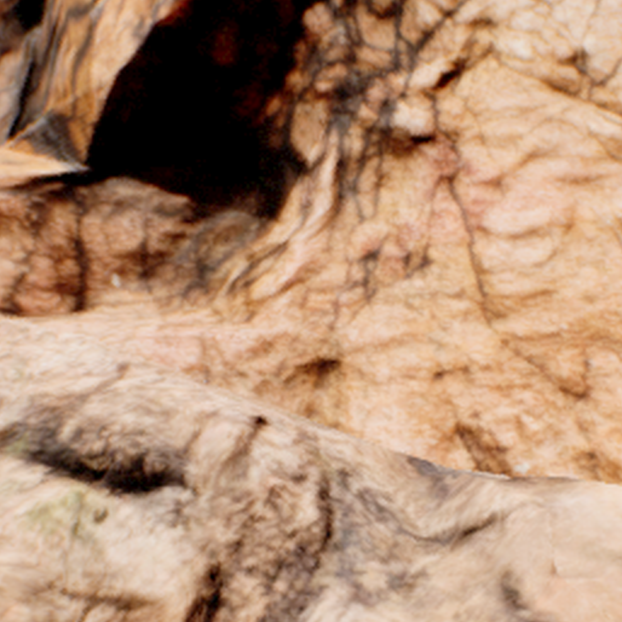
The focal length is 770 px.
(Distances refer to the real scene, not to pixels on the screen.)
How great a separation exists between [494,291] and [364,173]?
9.91ft

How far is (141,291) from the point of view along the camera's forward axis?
12.1 m

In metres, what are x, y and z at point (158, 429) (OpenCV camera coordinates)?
(-0.82, 0.69, 4.39)

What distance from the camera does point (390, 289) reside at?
10675 mm

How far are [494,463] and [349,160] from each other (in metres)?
5.68

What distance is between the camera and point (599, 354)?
9.43m

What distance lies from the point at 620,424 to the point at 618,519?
20.5 ft

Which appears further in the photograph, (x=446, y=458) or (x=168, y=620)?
(x=446, y=458)

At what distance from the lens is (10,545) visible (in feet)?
13.4

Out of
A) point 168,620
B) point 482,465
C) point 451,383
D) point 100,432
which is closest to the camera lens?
point 168,620

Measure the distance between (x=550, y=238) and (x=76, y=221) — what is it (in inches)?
270

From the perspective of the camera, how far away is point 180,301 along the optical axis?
482 inches

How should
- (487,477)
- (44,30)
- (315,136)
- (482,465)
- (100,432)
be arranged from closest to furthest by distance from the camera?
(487,477)
(100,432)
(482,465)
(315,136)
(44,30)

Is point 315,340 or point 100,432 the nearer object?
point 100,432

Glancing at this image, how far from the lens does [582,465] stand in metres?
8.42

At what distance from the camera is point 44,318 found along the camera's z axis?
1094 cm

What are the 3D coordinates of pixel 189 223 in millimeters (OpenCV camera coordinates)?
(-1803, -1207, 13140)

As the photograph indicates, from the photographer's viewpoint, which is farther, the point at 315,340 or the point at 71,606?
the point at 315,340

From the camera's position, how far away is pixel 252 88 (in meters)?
13.7

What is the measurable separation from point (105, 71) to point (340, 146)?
3.85 metres

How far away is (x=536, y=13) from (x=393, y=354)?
7.42 m

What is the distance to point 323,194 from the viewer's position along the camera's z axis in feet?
41.2

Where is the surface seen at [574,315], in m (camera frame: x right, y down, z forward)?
(3.43, 0.09, 9.87)
